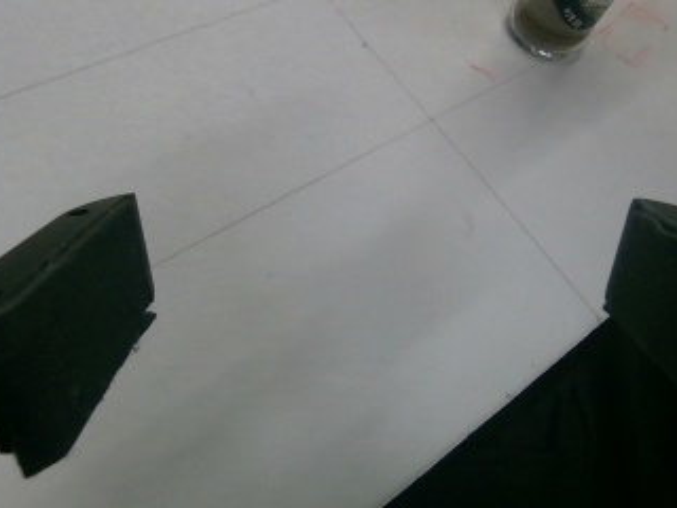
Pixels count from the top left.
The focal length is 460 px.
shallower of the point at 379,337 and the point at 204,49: point at 379,337
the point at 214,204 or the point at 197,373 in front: point at 197,373
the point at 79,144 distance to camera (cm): 17.3
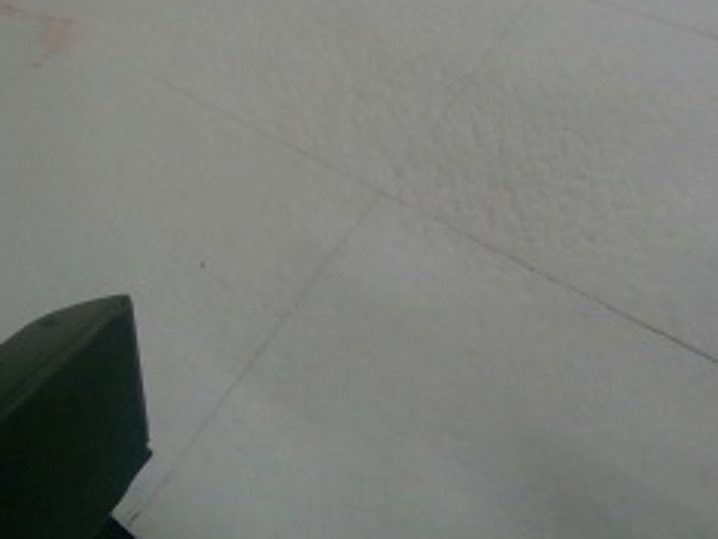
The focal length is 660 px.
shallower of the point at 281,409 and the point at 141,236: point at 281,409
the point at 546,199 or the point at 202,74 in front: point at 546,199
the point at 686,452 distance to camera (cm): 14.3
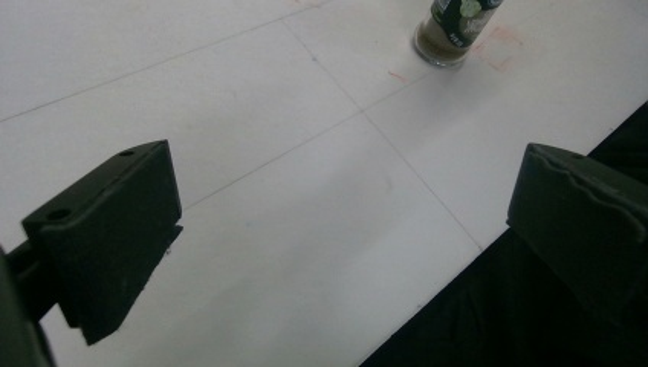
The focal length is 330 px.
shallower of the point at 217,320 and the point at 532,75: point at 217,320
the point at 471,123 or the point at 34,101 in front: point at 34,101
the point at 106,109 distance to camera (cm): 17.9
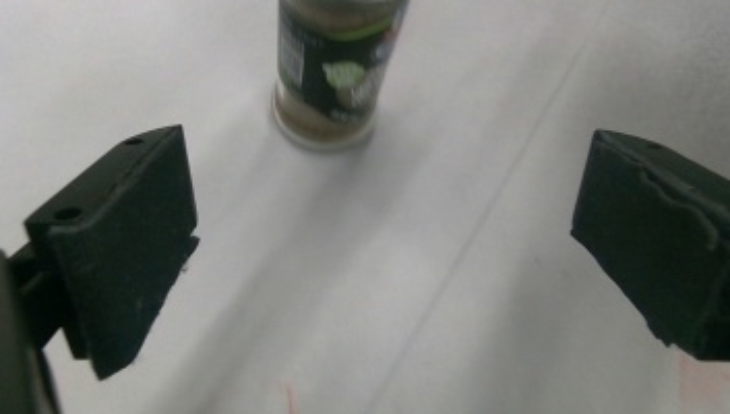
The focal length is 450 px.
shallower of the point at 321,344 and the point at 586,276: point at 321,344
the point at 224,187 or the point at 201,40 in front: point at 224,187
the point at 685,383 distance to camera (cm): 15.8
